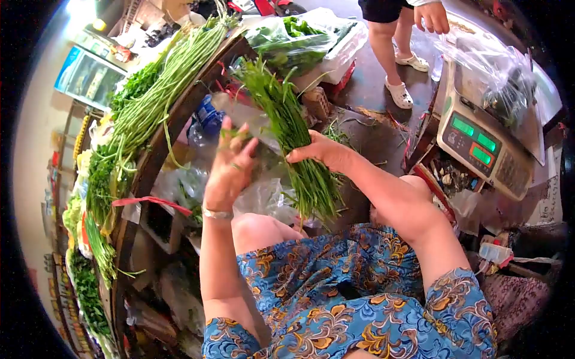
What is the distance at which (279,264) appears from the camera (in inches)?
17.20

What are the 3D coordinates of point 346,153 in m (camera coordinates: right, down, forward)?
(0.092, -0.047, 0.314)

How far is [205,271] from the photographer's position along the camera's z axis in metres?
0.287

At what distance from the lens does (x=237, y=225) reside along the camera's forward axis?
17.74 inches

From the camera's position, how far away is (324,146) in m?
0.319

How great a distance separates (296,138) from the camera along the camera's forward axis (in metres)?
0.313

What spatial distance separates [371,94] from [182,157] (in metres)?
1.269

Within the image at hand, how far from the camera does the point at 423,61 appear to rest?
0.790 m

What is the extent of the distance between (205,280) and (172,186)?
0.779 m

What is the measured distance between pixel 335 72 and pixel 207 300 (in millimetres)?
1044

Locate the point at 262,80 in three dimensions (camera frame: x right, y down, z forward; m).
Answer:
(-0.047, -0.143, 0.234)

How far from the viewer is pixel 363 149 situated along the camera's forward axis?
820mm

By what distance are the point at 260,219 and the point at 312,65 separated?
675 millimetres

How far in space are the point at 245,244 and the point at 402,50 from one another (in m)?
1.337

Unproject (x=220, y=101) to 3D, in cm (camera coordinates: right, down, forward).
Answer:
(-23.1, -24.6, 50.8)

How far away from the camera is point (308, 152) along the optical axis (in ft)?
1.034

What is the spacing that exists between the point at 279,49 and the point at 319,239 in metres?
0.734

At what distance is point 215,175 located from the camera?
0.292m
